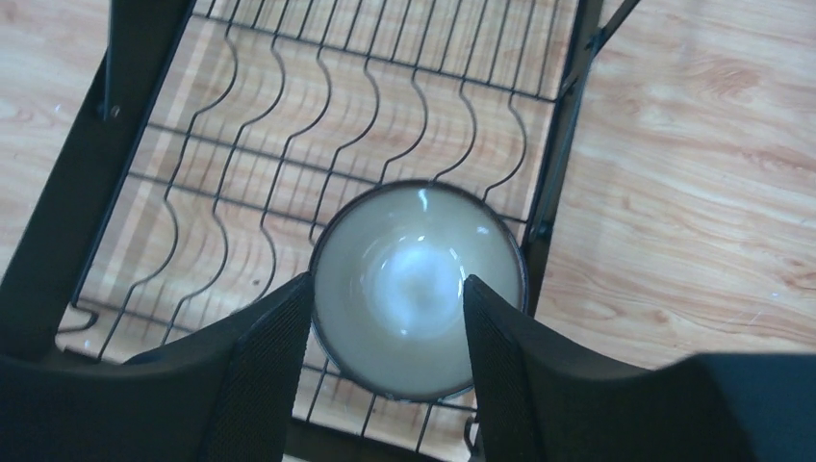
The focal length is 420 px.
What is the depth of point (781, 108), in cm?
31.1
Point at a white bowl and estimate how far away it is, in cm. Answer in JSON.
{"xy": [418, 236], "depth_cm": 22.5}
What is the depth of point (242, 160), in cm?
30.4
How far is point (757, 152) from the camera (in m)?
0.306
